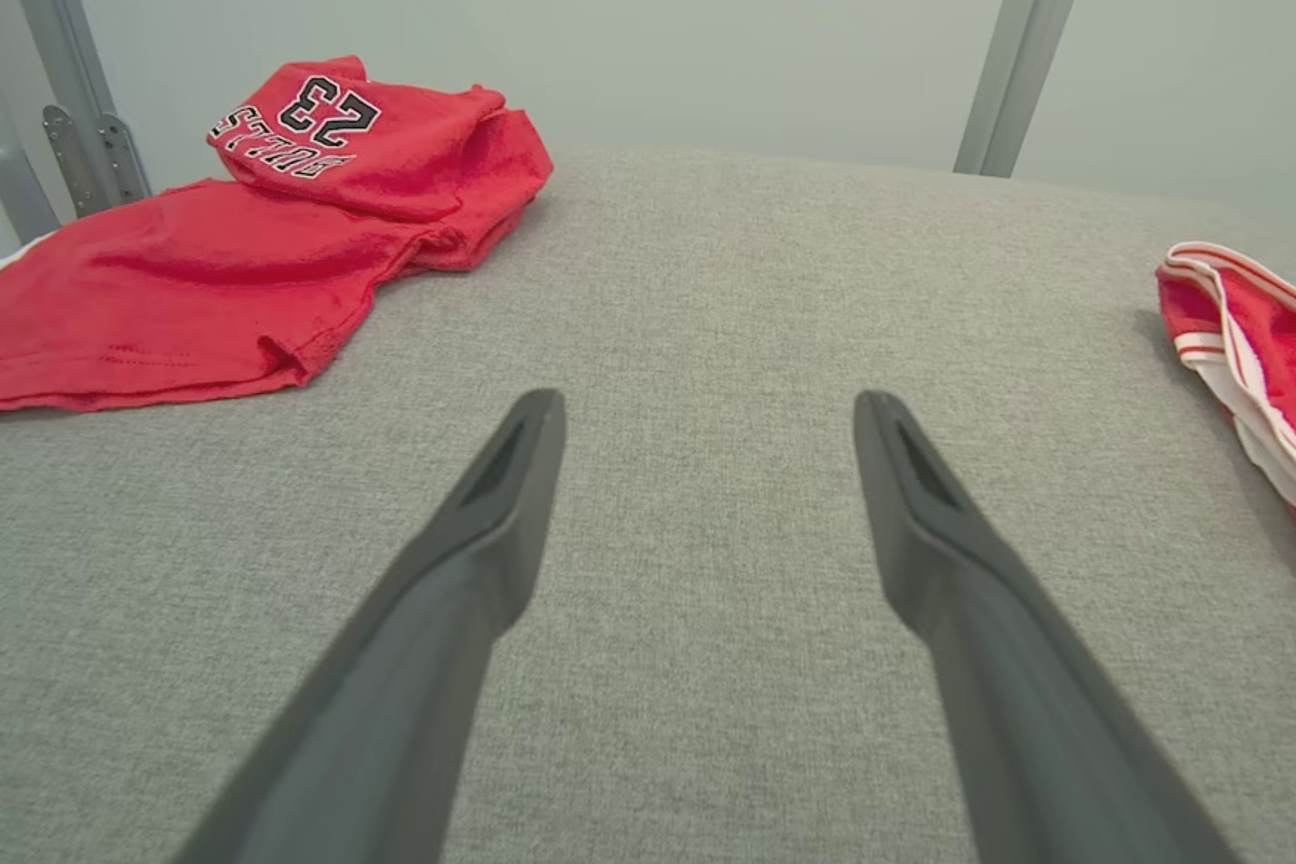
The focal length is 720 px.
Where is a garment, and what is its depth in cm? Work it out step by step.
Location: (185, 299)
Edge pixels: (10, 408), (497, 95)
Size in pixels = √((497 − 10)² + (408 − 95)²) = 579 px
Real size ≈ 22.2 cm
Depth = focal length × real size / size in pixels = 720 × 22.2 / 579 = 27.6 cm
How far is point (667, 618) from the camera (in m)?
0.199
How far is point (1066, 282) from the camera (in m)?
0.345
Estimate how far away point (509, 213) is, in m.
0.323
